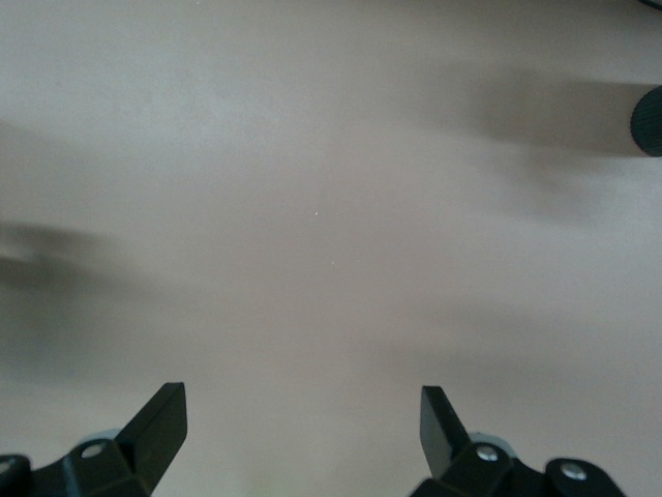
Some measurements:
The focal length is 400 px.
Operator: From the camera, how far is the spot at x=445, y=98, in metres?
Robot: Around 0.555 metres
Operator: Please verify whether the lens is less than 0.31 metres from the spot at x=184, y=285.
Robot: No
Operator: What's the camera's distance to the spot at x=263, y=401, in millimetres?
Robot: Around 636 millimetres
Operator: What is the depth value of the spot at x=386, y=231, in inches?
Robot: Around 23.1 inches
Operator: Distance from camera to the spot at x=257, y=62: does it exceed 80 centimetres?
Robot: No
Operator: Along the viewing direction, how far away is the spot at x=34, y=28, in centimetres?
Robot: Around 56.2 centimetres
